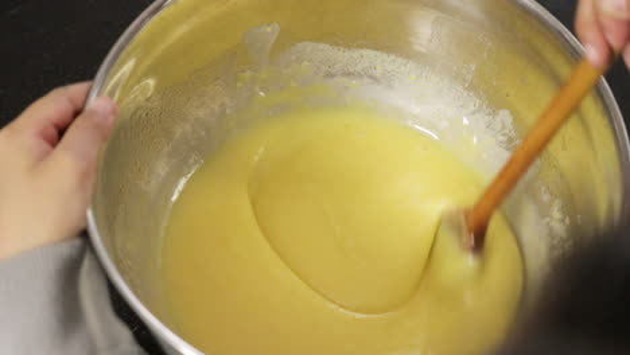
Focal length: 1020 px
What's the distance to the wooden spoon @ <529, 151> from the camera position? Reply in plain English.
The z-distance from the camera to the wooden spoon @ <529, 151> is 640 millimeters.
